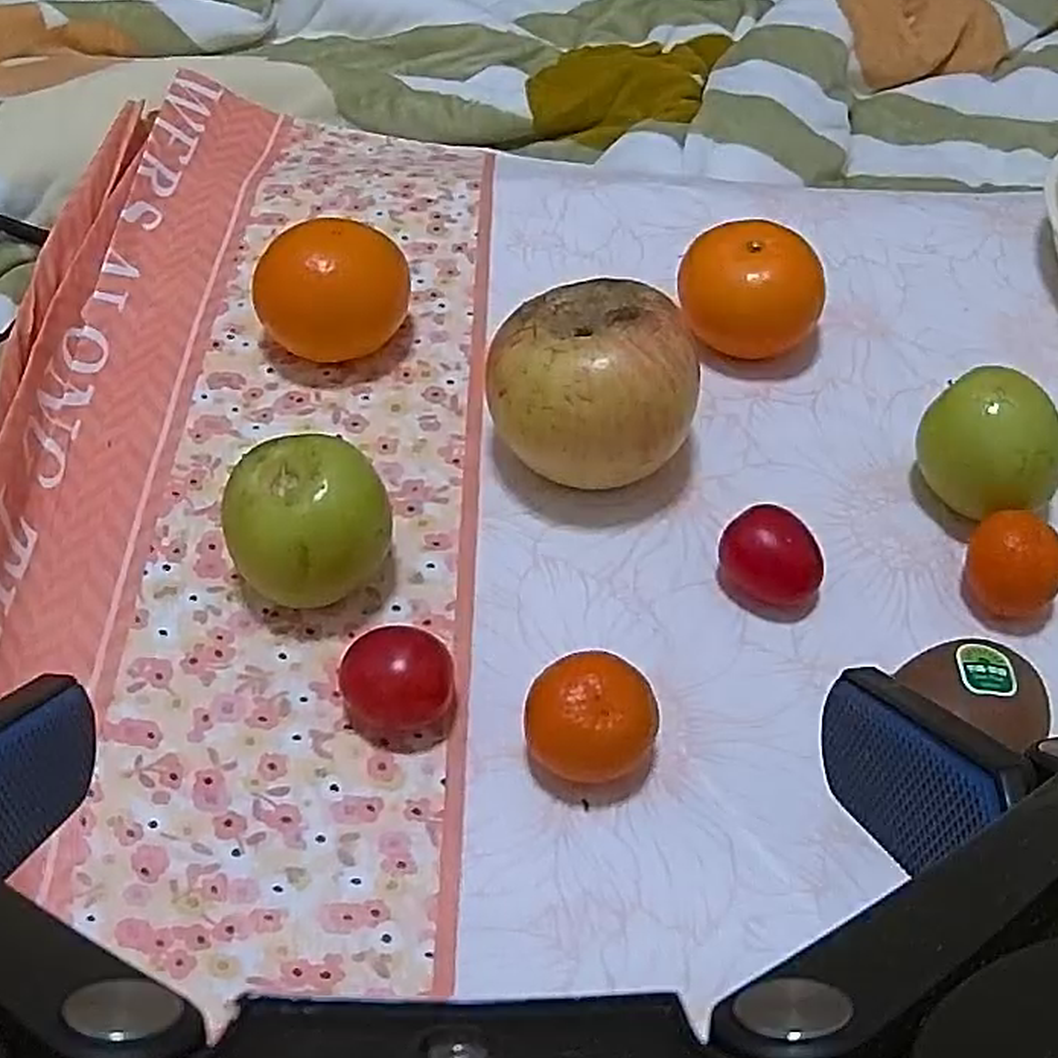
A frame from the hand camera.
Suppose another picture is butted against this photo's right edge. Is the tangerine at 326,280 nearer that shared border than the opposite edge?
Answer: no
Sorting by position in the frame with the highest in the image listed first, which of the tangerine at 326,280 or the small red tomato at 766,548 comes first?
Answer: the tangerine
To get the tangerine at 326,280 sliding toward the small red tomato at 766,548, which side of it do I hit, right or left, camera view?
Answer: left
